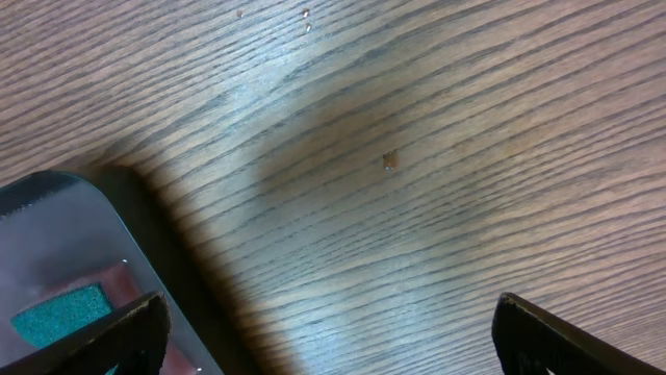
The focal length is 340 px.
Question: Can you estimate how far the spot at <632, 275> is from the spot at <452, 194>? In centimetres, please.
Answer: About 13.4 centimetres.

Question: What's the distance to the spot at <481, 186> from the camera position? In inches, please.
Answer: About 7.7 inches.

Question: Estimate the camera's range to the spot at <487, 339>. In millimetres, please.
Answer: About 225 millimetres.

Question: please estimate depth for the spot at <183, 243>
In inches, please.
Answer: About 7.9 inches.

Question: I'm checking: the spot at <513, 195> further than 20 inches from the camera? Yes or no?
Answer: No.

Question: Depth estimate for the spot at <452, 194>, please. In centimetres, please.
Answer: About 19.5 centimetres.

